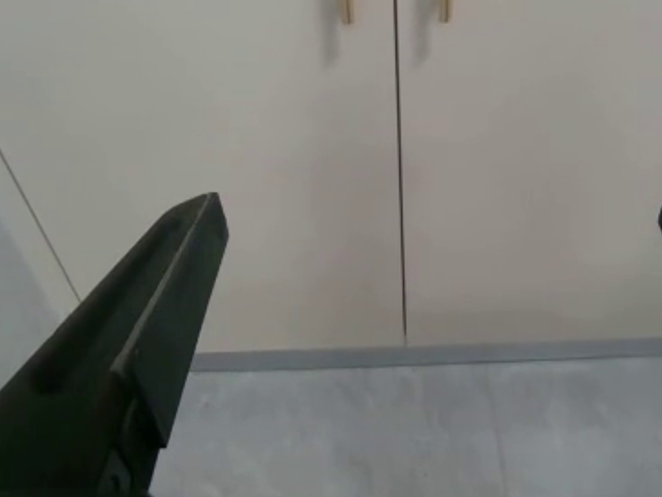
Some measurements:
Query: Work out how far point <483, 64> is from the cupboard doors located at <405, 102>. Reply in plain English.
Result: Straight-line distance, point <483, 64> to the cupboard doors located at <405, 102>: 82 mm.
Query: Next, the distance between point <71, 15> and point <314, 19>. Answer in a sentence.
Result: From point <71, 15> to point <314, 19> it is 210 mm.
Query: Please estimate how far point <659, 15> lies from point <198, 68>. Answer in a sentence.
Result: From point <659, 15> to point <198, 68> it is 418 mm.
Query: From the camera, how far is the cupboard doors located at <405, 102>? Answer in a sentence.
Result: The distance between the lens and the cupboard doors located at <405, 102> is 562 mm.
Query: Compute the depth of point <483, 64> in camera coordinates. Answer in a sentence.
Result: The depth of point <483, 64> is 529 mm.
Query: What's the camera's distance to point <314, 19>? Answer in a sentence.
Result: Seen from the camera, point <314, 19> lies at a depth of 515 mm.
